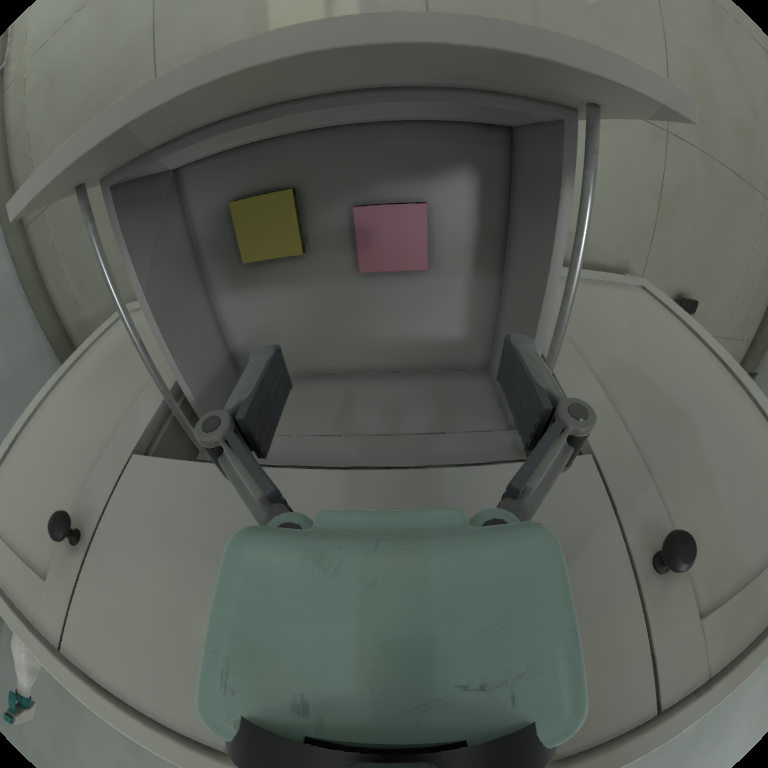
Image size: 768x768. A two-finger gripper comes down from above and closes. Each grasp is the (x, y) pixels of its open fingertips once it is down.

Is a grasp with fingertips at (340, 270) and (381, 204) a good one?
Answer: No

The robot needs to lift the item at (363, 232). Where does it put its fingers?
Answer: [[350, 239], [433, 235]]

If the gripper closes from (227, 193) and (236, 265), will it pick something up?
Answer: No

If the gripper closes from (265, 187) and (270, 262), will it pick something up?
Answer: Yes

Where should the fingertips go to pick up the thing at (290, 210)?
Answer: [[233, 232], [306, 219]]

